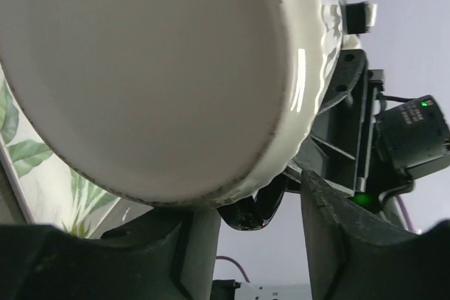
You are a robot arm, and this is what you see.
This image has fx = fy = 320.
Operator: Will the fingertips go beyond the leaf-print tray at (62,201) if the gripper is pushed forward 5 centimetres?
Robot: no
Operator: Please indicate whether the robot's gripper is to the left or right of the leaf-print tray at (62,201) in the image.
Robot: right
Operator: Which sideways direction is toward the white mug at (169,52) for the gripper, left or right?
Robot: left
